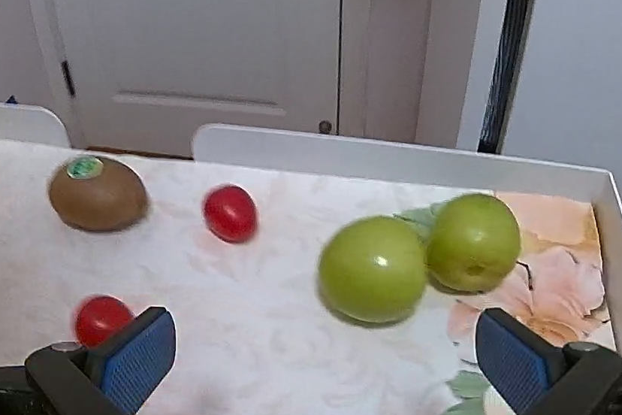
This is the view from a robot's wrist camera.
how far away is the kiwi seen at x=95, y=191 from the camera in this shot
approximately 12.1 in
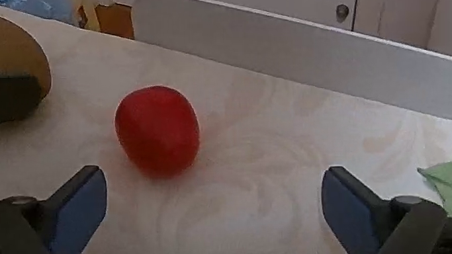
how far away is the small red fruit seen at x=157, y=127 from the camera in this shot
approximately 6.6 in
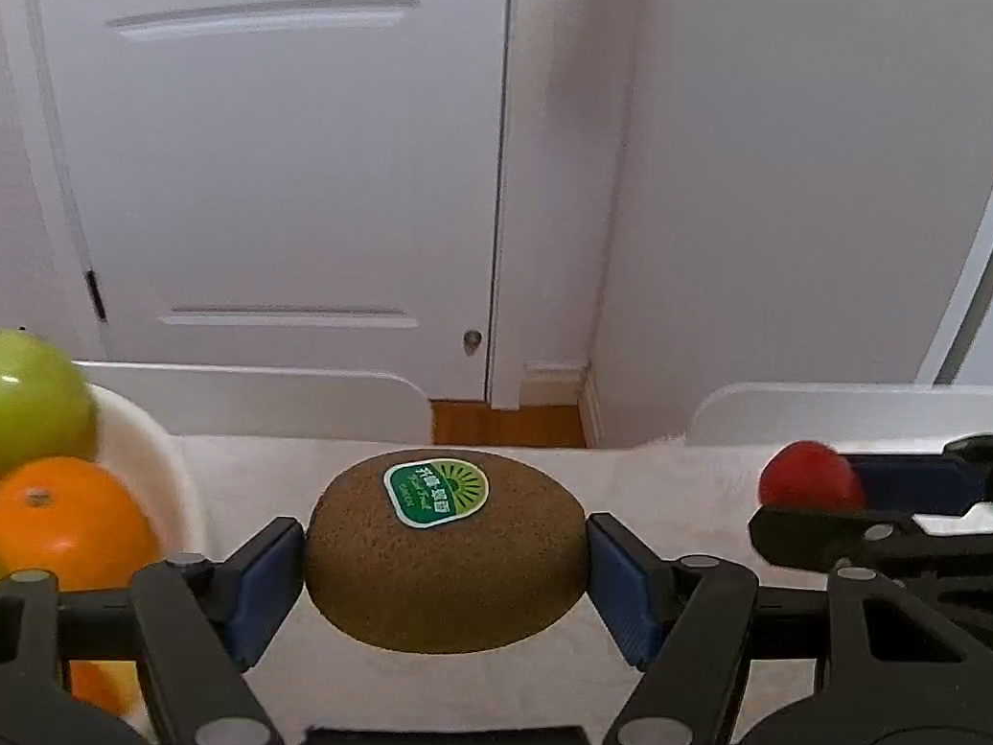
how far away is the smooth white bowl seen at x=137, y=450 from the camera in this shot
approximately 9.2 in
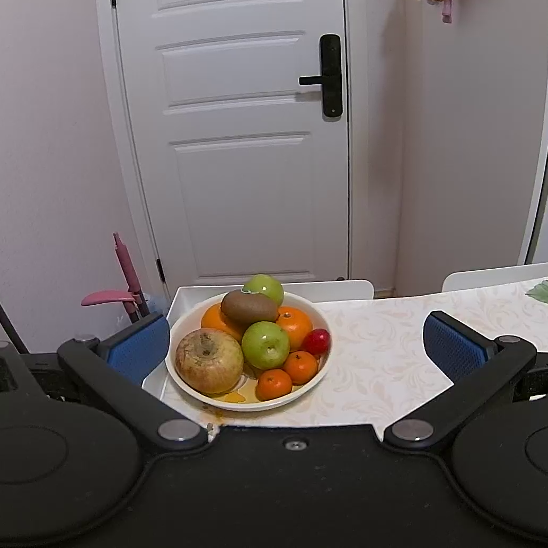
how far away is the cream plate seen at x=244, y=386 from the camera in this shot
approximately 15.9 in
